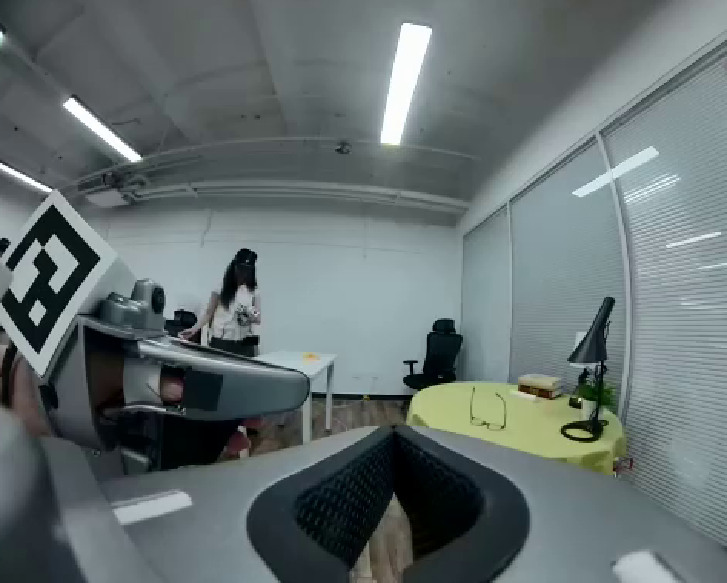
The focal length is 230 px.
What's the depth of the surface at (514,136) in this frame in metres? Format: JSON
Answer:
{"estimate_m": 1.92}
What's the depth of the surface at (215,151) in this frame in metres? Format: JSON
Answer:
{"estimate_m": 3.16}
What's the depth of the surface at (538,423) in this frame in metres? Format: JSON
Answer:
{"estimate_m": 0.69}
